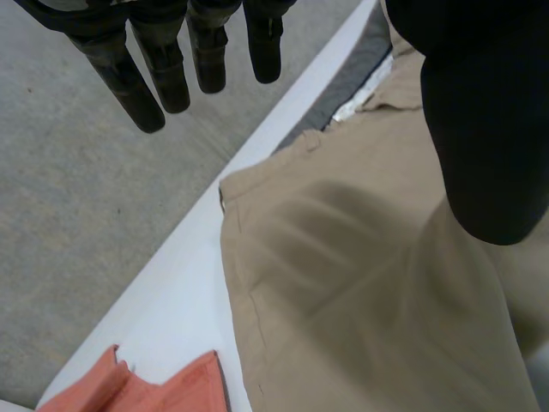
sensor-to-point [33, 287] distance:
565 mm
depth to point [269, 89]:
702 mm
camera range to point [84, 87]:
552 mm
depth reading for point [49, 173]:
549 mm
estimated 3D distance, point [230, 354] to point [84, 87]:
502 mm
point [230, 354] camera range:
289 mm
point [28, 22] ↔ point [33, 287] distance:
420 mm
